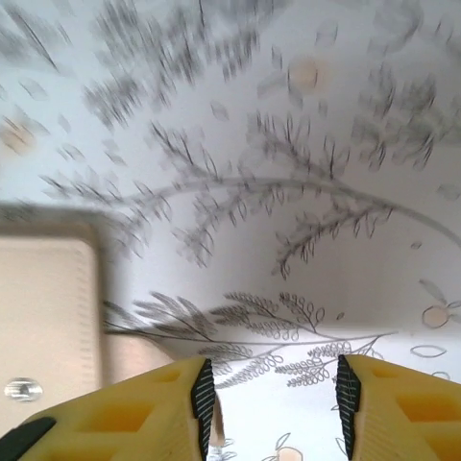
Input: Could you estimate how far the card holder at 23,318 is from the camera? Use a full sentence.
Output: The card holder at 23,318 is at a depth of 11.7 centimeters.
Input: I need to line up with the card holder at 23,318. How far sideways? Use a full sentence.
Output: In the left-right direction, the card holder at 23,318 is displaced from the claw by 7.9 centimeters left.
